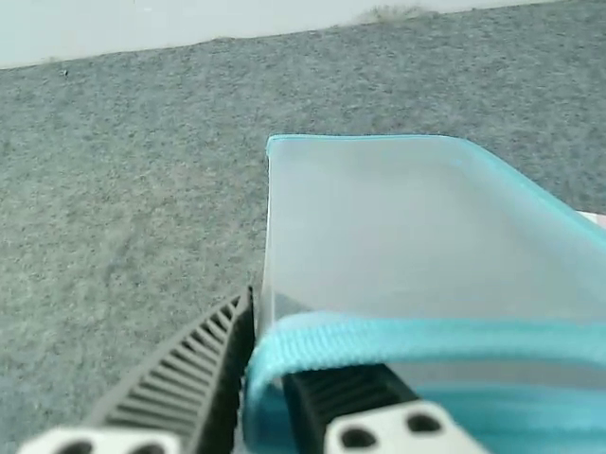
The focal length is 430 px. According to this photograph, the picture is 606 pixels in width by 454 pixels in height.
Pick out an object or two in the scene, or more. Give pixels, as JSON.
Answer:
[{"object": "pouch", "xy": [398, 228]}]

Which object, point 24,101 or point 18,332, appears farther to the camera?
point 24,101

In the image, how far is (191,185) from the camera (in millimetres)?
267

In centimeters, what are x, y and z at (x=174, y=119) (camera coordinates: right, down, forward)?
(-9.0, -7.8, 30.6)

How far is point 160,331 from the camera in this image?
213 mm

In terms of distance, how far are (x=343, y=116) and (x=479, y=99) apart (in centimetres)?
9.4

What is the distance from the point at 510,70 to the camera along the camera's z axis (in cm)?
30.5

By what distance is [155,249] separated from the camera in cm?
24.2

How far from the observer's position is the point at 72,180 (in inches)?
11.10

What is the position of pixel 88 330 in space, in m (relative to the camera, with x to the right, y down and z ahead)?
(-0.108, 0.052, 0.219)

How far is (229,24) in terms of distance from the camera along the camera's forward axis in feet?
1.24

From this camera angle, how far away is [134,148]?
29.3cm

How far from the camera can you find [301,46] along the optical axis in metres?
0.35

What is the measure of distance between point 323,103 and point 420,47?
9.6 centimetres

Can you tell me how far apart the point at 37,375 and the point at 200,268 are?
0.301 ft

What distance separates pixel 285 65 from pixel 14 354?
26.3 cm

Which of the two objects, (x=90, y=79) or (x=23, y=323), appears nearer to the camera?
(x=23, y=323)

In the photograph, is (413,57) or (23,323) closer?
(23,323)
